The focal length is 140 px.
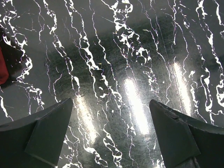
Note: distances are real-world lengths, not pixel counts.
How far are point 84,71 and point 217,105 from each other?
1.238ft

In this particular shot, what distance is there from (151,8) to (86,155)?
0.42 meters

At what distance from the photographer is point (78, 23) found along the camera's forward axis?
338mm

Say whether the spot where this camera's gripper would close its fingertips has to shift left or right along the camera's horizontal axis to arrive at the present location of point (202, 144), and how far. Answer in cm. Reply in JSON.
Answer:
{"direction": "right", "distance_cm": 4.5}

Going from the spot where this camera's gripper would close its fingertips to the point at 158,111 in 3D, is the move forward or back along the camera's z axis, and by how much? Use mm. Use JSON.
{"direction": "back", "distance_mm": 24}

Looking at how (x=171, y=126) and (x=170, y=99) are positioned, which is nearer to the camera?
(x=171, y=126)

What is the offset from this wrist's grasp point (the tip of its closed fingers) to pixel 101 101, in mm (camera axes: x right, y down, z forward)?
(-27, 23, 208)

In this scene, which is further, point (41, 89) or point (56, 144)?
point (41, 89)

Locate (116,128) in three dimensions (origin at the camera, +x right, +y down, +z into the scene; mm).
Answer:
(10, 115, 366)

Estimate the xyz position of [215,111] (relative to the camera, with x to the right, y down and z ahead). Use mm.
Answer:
(289, 72, 378)

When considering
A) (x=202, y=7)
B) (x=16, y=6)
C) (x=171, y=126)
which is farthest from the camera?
(x=202, y=7)

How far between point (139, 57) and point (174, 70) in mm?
103

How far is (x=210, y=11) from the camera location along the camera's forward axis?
0.35 metres

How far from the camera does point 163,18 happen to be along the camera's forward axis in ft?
1.15

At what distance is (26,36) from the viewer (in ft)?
1.09

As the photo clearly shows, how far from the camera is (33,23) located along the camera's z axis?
332mm

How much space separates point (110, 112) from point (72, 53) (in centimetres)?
18.0

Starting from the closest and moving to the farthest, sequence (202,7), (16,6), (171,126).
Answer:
1. (171,126)
2. (16,6)
3. (202,7)

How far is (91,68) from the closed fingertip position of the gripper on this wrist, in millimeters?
216

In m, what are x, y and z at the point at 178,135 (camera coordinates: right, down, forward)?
(0.043, 0.033, 0.088)

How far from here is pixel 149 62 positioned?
35.6 centimetres

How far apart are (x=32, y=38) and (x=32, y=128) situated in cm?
33.1

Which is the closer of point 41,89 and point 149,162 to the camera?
point 41,89

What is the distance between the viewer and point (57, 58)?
1.123 ft

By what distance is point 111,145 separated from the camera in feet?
1.21

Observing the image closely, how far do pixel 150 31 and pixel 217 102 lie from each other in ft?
0.88

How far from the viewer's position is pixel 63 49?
341 mm
